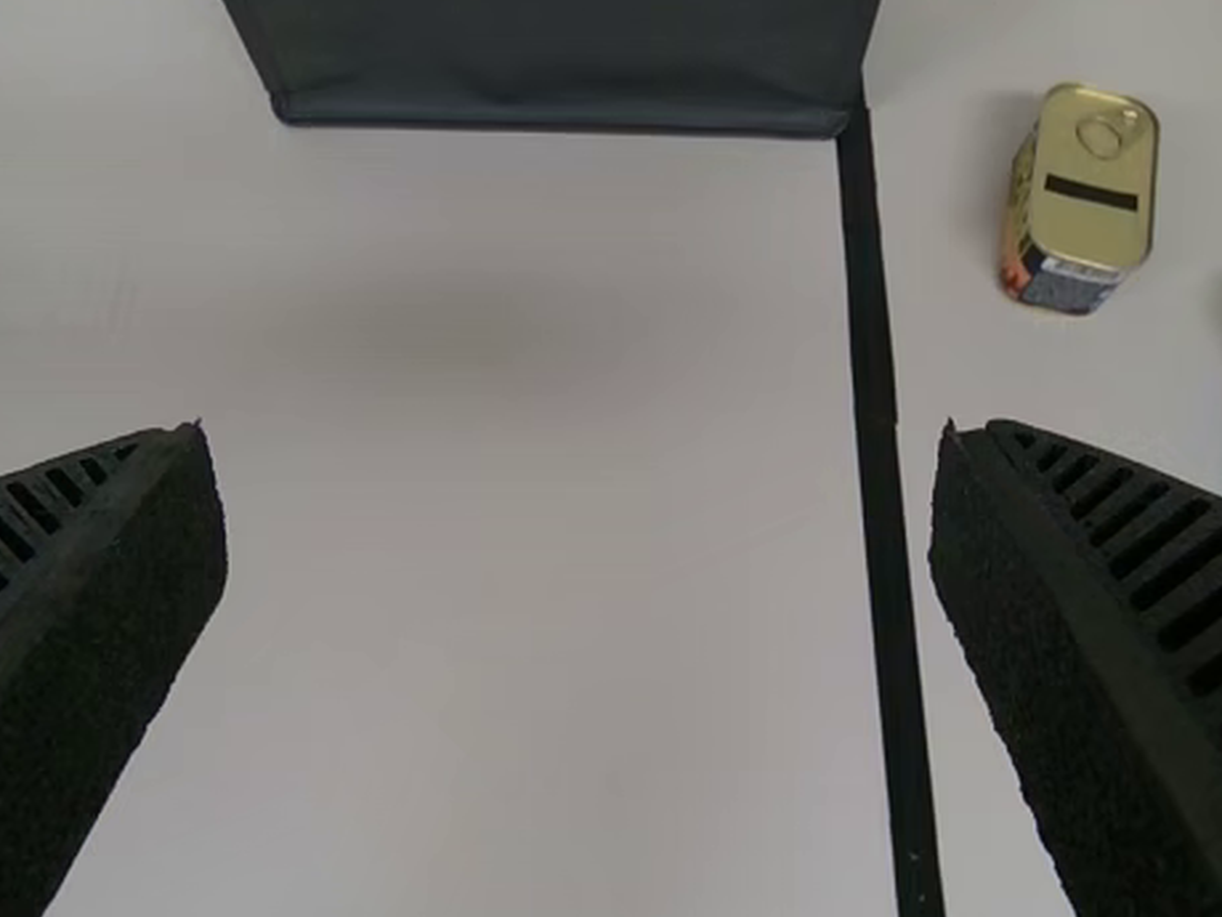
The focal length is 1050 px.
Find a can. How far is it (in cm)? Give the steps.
Pixel: (1085, 174)
Opposite edges: (1071, 313), (1090, 88)
Apparent size = sqrt((1090 - 1071)**2 + (313 - 88)**2) = 226 px
Actual size ~ 10.9 cm
Depth = focal length * actual size / apparent size = 1050 * 10.9 / 226 = 50.6 cm
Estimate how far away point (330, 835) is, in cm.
39.7
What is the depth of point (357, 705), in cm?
41.8
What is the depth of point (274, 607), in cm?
43.3
